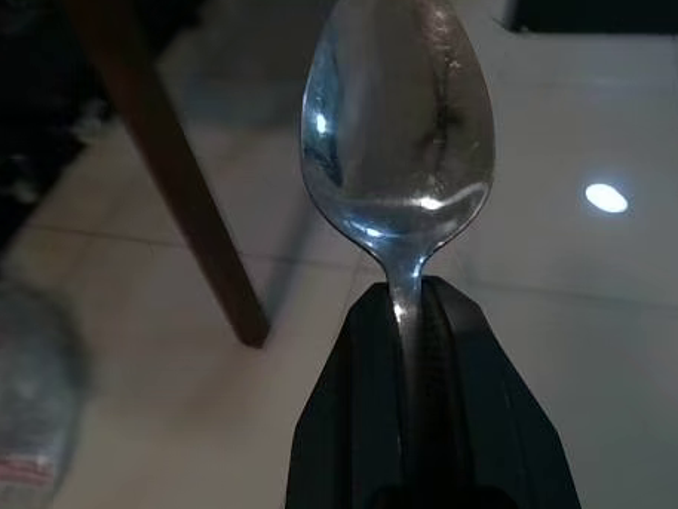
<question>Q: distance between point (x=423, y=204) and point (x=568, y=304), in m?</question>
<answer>Just about 0.883 m.</answer>
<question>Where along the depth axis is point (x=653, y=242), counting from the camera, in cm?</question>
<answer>The camera is 97.9 cm from point (x=653, y=242).</answer>
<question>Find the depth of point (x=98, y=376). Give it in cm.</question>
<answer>Point (x=98, y=376) sits about 98.4 cm away.</answer>
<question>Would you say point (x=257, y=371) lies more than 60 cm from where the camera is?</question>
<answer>yes</answer>
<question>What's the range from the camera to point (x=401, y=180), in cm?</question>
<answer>Estimated at 11.9 cm.</answer>
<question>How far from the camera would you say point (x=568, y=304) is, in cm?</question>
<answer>Roughly 93.0 cm.</answer>
